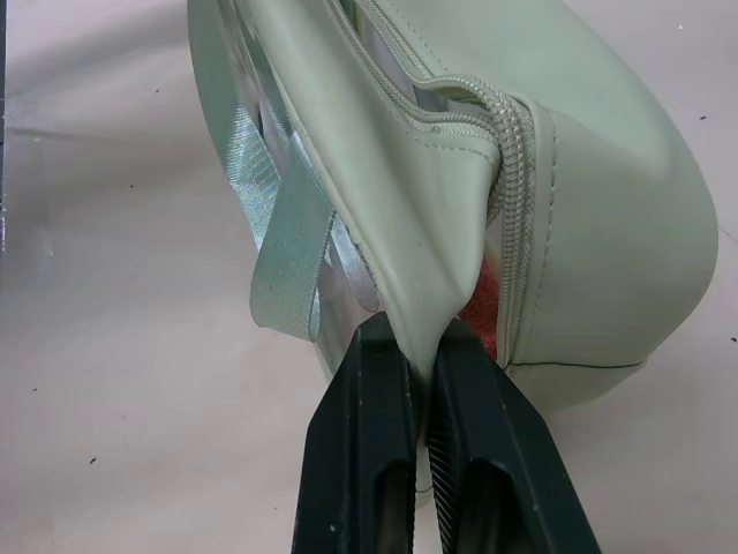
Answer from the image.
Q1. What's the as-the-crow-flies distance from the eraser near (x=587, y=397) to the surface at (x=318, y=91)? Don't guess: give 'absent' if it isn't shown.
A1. absent

Q2. Where in the image do you see the green pouch, and how far from the camera (in millimeters)? Don't guess: give 'absent' if it isn't shown.
A2. (x=600, y=219), 87 millimetres

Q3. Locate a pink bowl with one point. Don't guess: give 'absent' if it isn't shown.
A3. absent

